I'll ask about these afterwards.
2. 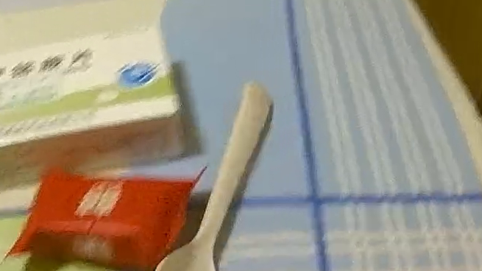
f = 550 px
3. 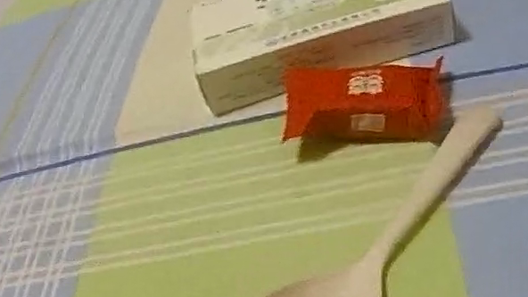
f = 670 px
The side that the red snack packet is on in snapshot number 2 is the left.
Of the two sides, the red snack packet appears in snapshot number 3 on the right.
